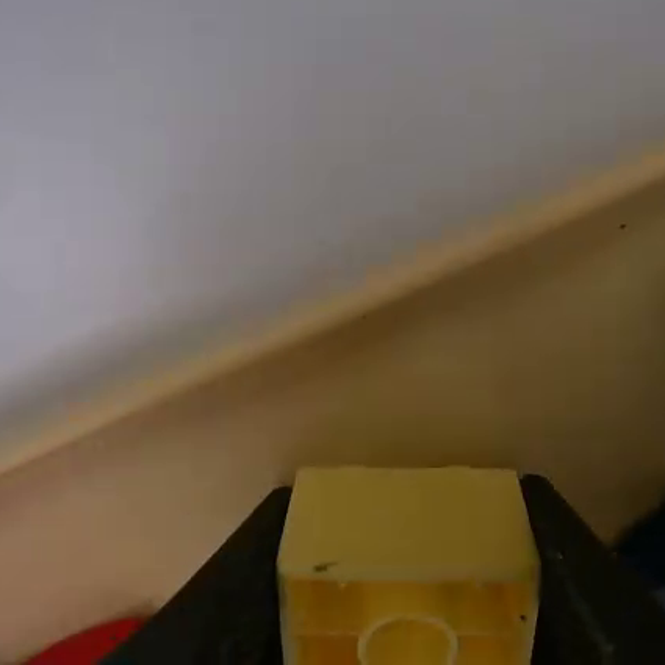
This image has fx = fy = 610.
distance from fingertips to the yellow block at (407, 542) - 1.8 cm
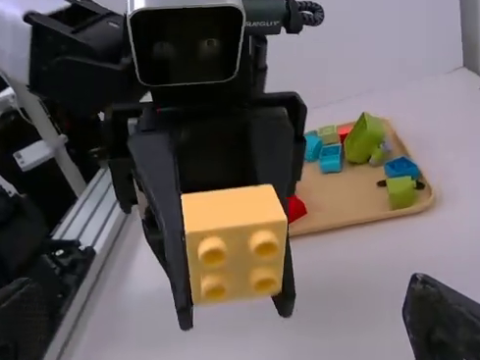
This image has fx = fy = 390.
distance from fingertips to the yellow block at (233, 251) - 2.5 cm
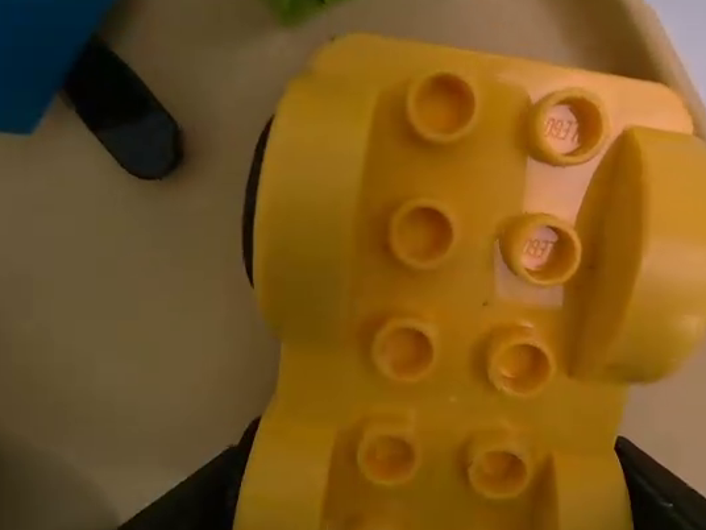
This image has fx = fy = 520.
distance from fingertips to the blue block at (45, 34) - 8.9 cm
